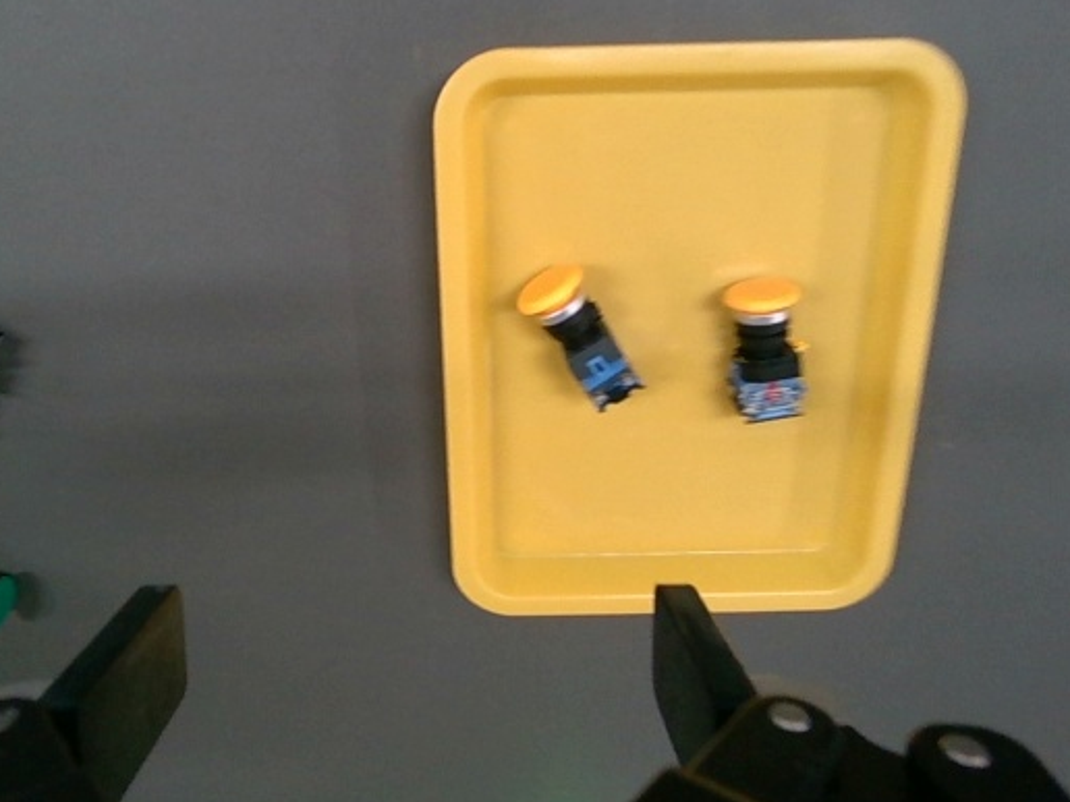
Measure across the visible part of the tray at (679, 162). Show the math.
Real span ≈ 27.0 cm
Opposite edges: (441, 333), (934, 323)
Apparent span = √((934 - 441)² + (333 - 323)²) = 493 px
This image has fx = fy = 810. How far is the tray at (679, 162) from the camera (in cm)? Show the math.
Distance from the camera = focal length × real span / apparent span = 810 × 27.0 / 493 = 44.4 cm
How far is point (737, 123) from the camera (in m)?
0.428
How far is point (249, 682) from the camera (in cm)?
56.2
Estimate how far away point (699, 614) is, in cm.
13.5
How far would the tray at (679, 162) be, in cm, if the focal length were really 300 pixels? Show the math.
Distance from the camera = focal length × real span / apparent span = 300 × 27.0 / 493 = 16.4 cm
